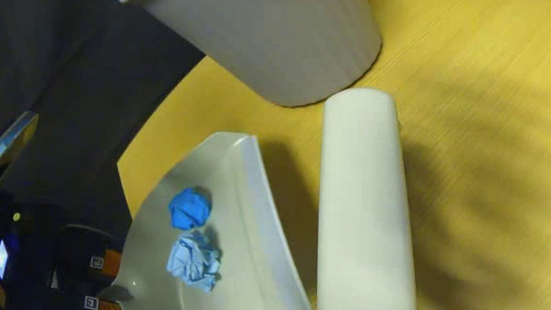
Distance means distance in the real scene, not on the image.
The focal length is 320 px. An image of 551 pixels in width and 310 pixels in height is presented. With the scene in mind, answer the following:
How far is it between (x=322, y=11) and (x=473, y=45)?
150 mm

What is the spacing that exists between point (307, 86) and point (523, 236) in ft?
0.74

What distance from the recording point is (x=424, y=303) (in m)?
0.16

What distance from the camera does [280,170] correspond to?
28.9cm

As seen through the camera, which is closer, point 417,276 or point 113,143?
point 417,276

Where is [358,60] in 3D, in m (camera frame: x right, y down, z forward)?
(0.071, -0.101, 0.265)

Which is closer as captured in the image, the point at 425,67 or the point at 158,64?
the point at 425,67

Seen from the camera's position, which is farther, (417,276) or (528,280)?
(417,276)

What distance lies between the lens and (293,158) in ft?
0.94

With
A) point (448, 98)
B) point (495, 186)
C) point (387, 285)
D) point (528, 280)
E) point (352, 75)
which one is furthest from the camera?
point (352, 75)

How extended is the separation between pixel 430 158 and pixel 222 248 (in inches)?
8.32

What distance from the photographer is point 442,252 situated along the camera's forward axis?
0.17 meters

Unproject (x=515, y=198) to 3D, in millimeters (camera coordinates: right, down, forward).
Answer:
(157, 28, 155)

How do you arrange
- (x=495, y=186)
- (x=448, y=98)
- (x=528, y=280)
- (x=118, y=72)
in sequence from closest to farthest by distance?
(x=528, y=280)
(x=495, y=186)
(x=448, y=98)
(x=118, y=72)

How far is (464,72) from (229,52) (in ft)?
0.65

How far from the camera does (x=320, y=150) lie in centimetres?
27.2

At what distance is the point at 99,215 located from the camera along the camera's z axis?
920 mm

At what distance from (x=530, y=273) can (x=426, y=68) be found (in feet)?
0.71

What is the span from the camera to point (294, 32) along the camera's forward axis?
218 mm

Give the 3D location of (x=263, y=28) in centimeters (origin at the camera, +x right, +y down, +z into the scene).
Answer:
(-1.5, -10.6, 21.0)

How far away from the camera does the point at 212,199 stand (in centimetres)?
32.1

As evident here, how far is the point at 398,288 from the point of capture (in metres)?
0.09
